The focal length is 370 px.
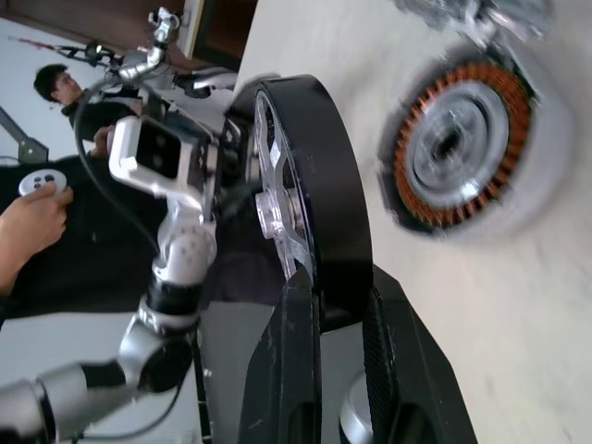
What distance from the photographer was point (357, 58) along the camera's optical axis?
1.158 ft

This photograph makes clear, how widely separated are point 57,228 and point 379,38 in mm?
704

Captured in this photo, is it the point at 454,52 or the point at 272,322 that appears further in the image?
the point at 454,52

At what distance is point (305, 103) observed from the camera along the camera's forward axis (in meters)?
0.092

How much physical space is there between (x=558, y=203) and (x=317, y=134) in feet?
0.510

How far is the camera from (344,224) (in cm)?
8.0

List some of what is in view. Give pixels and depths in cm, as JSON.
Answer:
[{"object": "controller", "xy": [38, 179], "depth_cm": 76.8}]

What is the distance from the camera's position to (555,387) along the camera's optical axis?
0.564 feet

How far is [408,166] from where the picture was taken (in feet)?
0.721

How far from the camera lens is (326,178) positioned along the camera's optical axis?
0.266 feet

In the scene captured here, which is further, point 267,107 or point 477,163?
point 477,163

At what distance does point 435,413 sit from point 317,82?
7.9 centimetres

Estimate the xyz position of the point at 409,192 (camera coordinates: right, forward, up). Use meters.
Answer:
(0.069, 0.217, 0.016)

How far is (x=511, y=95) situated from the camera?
16.5cm

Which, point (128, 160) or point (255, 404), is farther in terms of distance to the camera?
point (128, 160)

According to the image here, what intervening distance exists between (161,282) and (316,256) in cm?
30.7

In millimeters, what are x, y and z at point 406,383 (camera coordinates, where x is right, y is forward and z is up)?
(20, 64, -29)

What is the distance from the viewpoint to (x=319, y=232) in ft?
0.258
